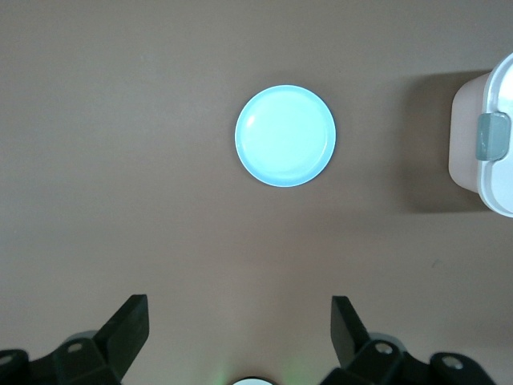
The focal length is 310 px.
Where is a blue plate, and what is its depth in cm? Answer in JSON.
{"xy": [285, 135], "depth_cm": 58.3}
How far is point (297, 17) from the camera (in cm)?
54.8
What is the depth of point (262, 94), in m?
0.562
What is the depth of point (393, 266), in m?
0.629
